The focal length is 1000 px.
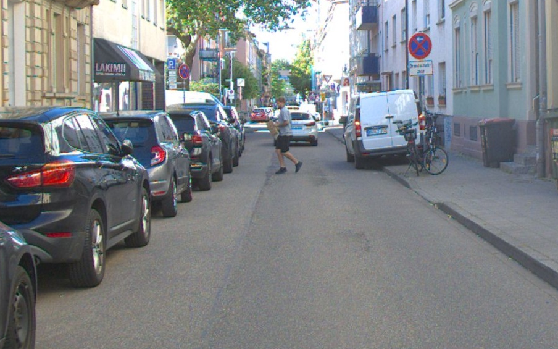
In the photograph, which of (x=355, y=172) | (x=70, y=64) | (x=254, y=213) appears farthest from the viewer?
(x=70, y=64)

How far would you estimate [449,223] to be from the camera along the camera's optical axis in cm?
1352

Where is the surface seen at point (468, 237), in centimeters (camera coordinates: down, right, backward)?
(74, 231, -1205)

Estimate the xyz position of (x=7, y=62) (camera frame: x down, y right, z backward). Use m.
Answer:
(-2.40, -6.02, -23.16)

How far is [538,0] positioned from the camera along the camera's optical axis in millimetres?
21226

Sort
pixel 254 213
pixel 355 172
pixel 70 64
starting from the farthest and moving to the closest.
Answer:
pixel 70 64
pixel 355 172
pixel 254 213

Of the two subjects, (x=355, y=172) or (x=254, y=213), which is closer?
(x=254, y=213)

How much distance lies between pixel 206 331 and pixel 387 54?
46989 mm

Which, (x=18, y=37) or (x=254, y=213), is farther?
(x=18, y=37)

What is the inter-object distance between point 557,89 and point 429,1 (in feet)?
62.4

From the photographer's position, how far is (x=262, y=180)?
2245 centimetres

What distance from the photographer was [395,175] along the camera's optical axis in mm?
23228

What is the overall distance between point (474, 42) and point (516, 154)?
21.4ft

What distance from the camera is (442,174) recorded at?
2103 centimetres

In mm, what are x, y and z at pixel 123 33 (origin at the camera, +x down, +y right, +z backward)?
(-5106, -5810, -38365)

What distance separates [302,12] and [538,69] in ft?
181

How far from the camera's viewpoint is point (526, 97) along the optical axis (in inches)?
860

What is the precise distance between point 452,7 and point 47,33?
12.4 m

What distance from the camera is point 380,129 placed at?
25.4 metres

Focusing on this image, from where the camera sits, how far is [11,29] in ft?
81.8

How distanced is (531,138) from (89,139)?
13.8m

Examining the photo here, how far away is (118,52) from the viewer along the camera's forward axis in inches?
1302
